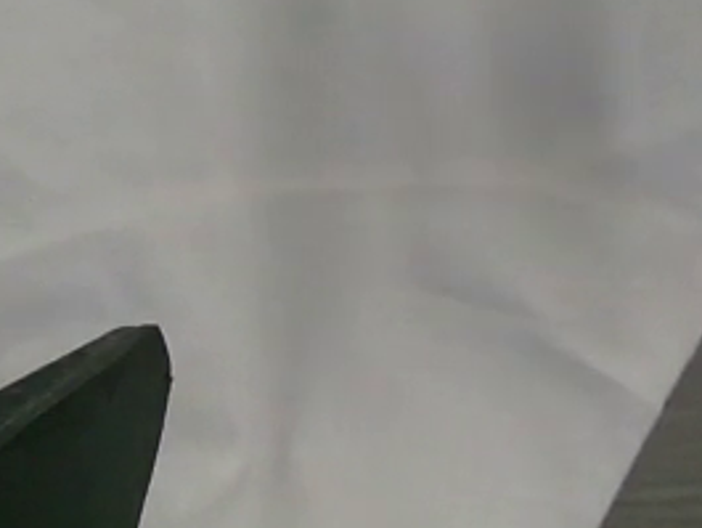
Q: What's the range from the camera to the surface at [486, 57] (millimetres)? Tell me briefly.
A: Around 229 millimeters.
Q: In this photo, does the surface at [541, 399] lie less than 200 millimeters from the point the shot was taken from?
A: no
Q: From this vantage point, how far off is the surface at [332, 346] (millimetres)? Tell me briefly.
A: It's 254 millimeters away.
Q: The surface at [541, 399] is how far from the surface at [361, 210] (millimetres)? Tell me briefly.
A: About 63 millimeters.
